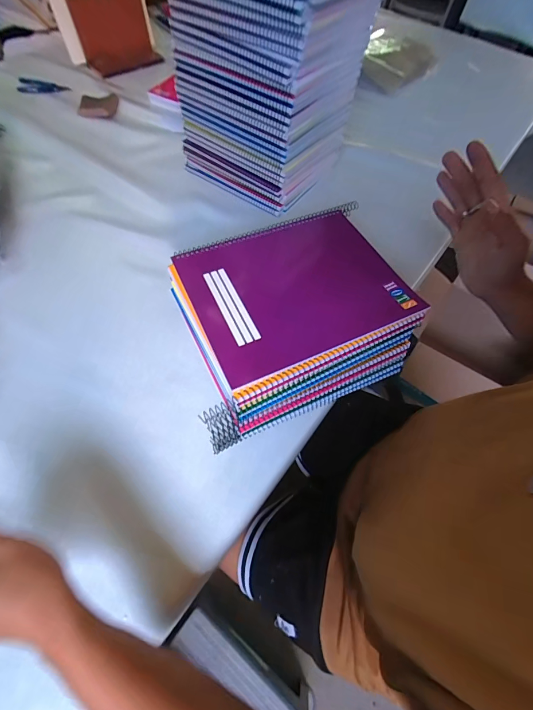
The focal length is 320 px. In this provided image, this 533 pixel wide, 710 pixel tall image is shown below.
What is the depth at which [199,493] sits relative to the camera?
371 millimetres

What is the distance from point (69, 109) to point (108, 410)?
30.64 inches

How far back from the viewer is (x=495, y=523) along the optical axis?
19.9 cm

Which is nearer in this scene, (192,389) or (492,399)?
(492,399)

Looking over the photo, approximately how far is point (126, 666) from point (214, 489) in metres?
0.16

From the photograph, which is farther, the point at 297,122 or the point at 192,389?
the point at 297,122

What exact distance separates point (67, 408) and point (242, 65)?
55.0 centimetres

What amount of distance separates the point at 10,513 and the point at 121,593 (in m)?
0.15

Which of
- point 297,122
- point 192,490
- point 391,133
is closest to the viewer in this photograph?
point 192,490

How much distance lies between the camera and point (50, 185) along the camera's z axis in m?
0.65

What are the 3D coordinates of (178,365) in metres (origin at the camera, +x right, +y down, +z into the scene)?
(-0.125, 0.015, 0.455)

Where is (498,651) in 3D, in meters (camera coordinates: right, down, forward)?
(0.113, 0.145, 0.156)

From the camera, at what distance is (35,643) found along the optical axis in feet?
0.74

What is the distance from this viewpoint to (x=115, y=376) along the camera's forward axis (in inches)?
17.61

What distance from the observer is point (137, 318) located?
488 millimetres

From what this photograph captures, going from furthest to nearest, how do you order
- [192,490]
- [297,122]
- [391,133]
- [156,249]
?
[391,133]
[156,249]
[297,122]
[192,490]

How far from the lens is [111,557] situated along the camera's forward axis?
336mm

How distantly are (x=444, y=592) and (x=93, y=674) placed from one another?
24.2 cm

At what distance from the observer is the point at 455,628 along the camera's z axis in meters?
0.18

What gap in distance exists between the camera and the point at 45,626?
227 mm

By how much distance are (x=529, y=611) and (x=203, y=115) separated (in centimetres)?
73.4

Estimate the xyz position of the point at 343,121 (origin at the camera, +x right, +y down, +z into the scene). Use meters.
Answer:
(0.150, -0.457, 0.626)

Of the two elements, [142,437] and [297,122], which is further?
[297,122]
